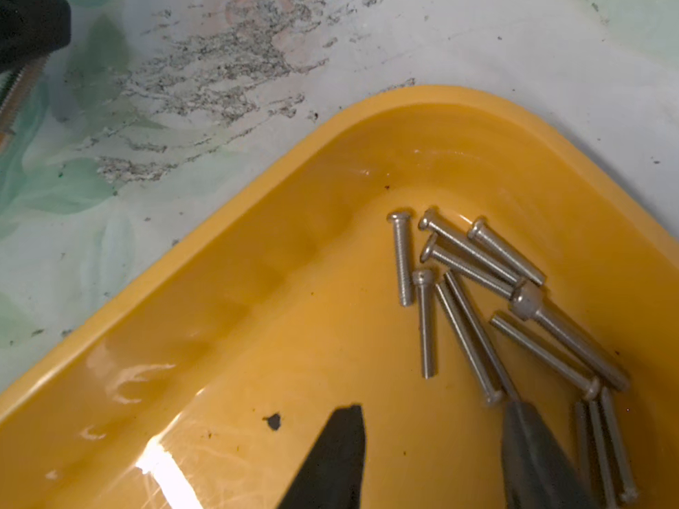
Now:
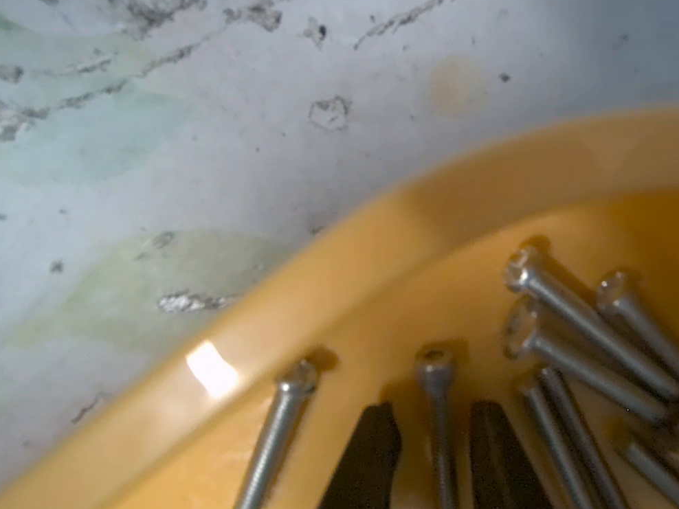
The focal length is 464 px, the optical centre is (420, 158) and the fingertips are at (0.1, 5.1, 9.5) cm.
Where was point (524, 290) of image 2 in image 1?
[427, 229]
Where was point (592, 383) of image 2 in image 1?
[469, 275]
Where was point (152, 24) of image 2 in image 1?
[233, 120]
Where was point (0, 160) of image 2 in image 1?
[150, 190]
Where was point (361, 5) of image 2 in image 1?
[334, 102]
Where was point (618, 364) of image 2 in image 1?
[484, 266]
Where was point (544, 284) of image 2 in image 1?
[438, 225]
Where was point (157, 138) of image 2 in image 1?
[233, 171]
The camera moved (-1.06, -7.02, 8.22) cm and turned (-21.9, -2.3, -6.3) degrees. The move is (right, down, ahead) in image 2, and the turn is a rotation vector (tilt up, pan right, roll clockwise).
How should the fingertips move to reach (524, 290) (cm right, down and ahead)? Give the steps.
In image 1: (427, 229)
Lens distortion: small
Corrected for the turn = (427, 229) rotated by (21.9, 2.3, 6.3) degrees = (448, 51)
Parallax in y = 51 − 290 = -239 px
Pixels from centre = 51 − 158 = -107 px
Depth = (focal length × move down − pixels from centre × move ahead) / parallax = (464 × (-7.02) − (-107) × 8.22) / (-239) = (-3257.28 − (-879.54)) / (-239) = -2377.74 / (-239) = 9.9 cm
Right of the camera ≈ 2.2 cm
Down from the camera ≈ 2.6 cm
Offset = (right, down, depth) − fingertips = (2.2, 2.6, 9.9) − (0.1, 5.1, 9.5) = (2.1, -2.5, 0.4) cm
If I closed now, would that point be between the fingertips? no
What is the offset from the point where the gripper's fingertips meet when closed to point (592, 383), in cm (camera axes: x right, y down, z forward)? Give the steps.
In image 1: (469, 275)
Lens distortion: small
Corrected for the turn = (469, 275) rotated by (21.9, 2.3, 6.3) degrees = (484, 101)
Parallax in y = 101 − 383 = -282 px
Pixels from centre = 101 − 158 = -57 px
Depth = (focal length × move down − pixels from centre × move ahead) / parallax = (464 × (-7.02) − (-57) × 8.22) / (-282) = (-3257.28 − (-468.54)) / (-282) = -2788.74 / (-282) = 9.9 cm
Right of the camera ≈ 3.7 cm
Down from the camera ≈ 4.5 cm
Offset = (right, down, depth) − fingertips = (3.7, 4.5, 9.9) − (0.1, 5.1, 9.5) = (3.6, -0.6, 0.4) cm
If I closed now, would that point be between the fingertips? maybe
